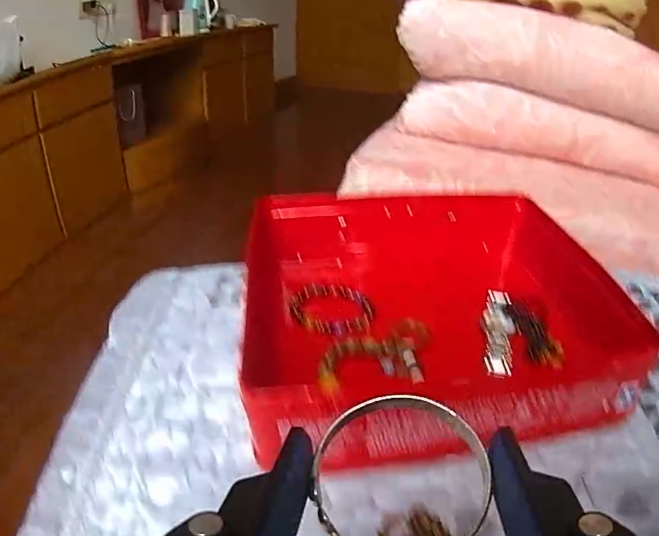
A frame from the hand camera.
The straight-line distance between the point at column 629, row 73 and the wooden sideboard seen at column 51, row 139 is 1.64 m.
Along the camera's viewing axis, the red box seen at column 577, row 273 is 0.32 m out.
Looking through the camera, the wooden sideboard seen at column 51, row 139 is about 1.31 m away.
The distance between the lens and the point at column 641, row 358 is 0.21 m.
From the point at column 585, row 457 to the red box seen at column 577, row 273 it is 0.15 m.
The z-distance from the camera to the point at column 299, row 293 is 0.38 m.
Measured point to point, the point at column 608, row 148 and the point at column 592, row 275 are 0.66 m apart.
From the point at column 602, row 372 to the point at column 299, row 293 it is 0.24 m.
